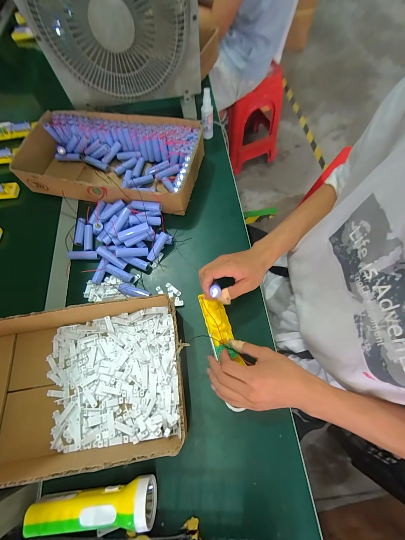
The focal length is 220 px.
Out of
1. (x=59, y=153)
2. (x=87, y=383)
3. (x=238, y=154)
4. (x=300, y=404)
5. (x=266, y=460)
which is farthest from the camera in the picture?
(x=238, y=154)

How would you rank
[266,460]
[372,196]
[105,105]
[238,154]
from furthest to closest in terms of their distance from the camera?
[238,154] > [105,105] > [266,460] > [372,196]

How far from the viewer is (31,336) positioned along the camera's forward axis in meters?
0.418

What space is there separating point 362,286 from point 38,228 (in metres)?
0.732

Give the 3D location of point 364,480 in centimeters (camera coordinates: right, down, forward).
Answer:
(64.5, 84.0, 87.7)

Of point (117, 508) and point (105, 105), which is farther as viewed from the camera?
point (105, 105)

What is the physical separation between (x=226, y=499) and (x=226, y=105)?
1.511 metres

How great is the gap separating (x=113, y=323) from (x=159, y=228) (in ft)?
0.753

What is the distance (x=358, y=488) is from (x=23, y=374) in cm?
124.3

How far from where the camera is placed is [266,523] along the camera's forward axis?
30.5cm

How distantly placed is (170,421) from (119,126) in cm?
64.6

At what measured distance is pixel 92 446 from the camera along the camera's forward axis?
0.338 m

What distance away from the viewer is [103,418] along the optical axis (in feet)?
1.156

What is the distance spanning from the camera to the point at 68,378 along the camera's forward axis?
38.7cm

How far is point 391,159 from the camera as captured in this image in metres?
0.250

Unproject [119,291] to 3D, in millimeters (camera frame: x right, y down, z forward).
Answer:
(-165, 44, 440)

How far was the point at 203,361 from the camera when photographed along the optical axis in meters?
0.392

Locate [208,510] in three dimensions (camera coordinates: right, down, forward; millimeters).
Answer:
(8, 344, 314)

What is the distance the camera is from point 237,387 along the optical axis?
311 mm

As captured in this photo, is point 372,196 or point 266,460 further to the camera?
point 266,460

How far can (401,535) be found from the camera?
0.681 meters

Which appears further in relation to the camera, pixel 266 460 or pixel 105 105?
pixel 105 105

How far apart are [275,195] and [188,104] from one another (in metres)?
0.963
